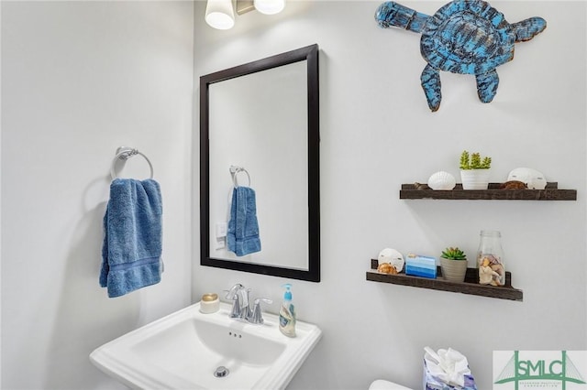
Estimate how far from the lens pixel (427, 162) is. Approx. 101.1 centimetres
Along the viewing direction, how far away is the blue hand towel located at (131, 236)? Approx. 106.9 centimetres
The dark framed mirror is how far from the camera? Approx. 128.6 centimetres
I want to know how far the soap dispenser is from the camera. Approx. 111.5 centimetres
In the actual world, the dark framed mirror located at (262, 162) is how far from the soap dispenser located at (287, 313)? Approx. 57.1 centimetres
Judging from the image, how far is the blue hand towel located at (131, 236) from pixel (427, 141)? Approx. 99.9 centimetres
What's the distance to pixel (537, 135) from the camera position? Approx. 89.3 centimetres
